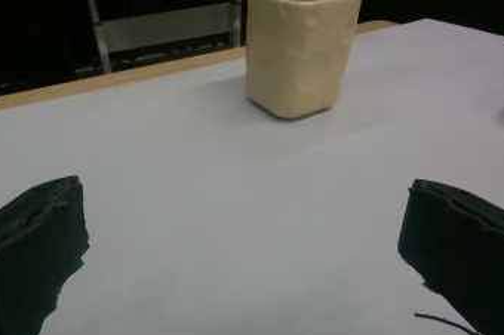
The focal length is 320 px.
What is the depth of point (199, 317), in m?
0.175
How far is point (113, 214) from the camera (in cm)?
23.7
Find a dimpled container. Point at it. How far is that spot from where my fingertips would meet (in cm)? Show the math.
Where the fingertips would meet: at (239, 199), depth: about 11.4 cm
Dimpled container: at (300, 30), depth: about 27.0 cm
Ahead = object depth - fingertip depth = 27.0 - 11.4 = 15.6 cm
Right of the fingertips: about 6.5 cm
Down from the fingertips: about -13.2 cm
Straight-line distance = sqrt(ahead^2 + right^2 + down^2) = sqrt(15.6^2 + 6.5^2 + (-13.2)^2) = 21.4 cm
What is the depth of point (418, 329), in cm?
16.7
